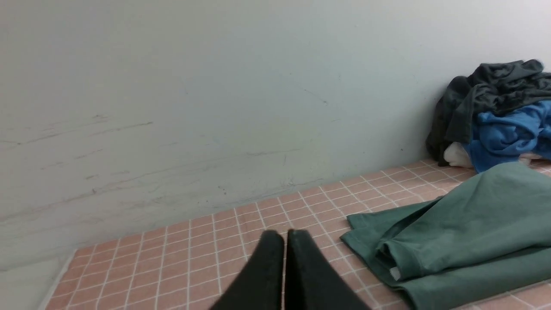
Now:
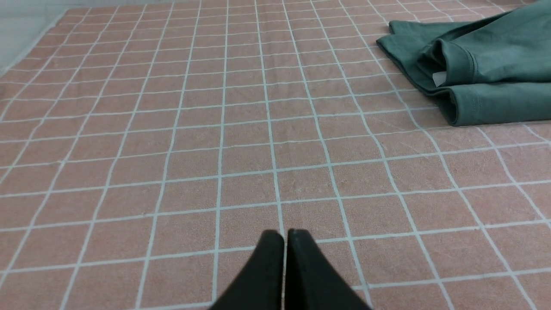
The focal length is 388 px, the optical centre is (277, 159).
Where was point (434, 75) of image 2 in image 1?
[391, 270]
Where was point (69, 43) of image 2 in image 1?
[79, 289]
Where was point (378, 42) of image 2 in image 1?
[341, 238]
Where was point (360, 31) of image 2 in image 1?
[325, 228]
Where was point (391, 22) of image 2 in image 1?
[348, 217]
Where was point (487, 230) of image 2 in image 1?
out of view
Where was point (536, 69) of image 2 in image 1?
[466, 256]
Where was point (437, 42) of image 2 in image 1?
[384, 244]
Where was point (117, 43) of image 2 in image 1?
[122, 280]
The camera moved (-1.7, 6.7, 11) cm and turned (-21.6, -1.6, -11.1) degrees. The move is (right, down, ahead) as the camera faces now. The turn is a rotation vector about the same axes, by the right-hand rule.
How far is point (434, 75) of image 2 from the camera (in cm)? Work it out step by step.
Match in image 1: (391, 270)
Lens distortion: small
Corrected for the turn = (391, 270) rotated by (21.6, 1.6, 11.1) degrees = (389, 142)
Shift in y = 142 - 75 = 67 px
Pixels from centre = 142 - 159 = -17 px
Depth = (focal length * move down - pixels from centre * move ahead) / shift = (388 * 6.7 - (-17) * 11) / 67 = (2599.6 - (-187)) / 67 = 2786.6 / 67 = 41.6 cm
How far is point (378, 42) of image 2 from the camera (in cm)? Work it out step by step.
Match in image 1: (341, 238)
Lens distortion: small
Corrected for the turn = (341, 238) rotated by (21.6, 1.6, 11.1) degrees = (349, 103)
Shift in y = 103 - 42 = 61 px
Pixels from centre = 103 - 159 = -56 px
Depth = (focal length * move down - pixels from centre * move ahead) / shift = (388 * 6.7 - (-56) * 11) / 61 = (2599.6 - (-616)) / 61 = 3215.6 / 61 = 52.7 cm
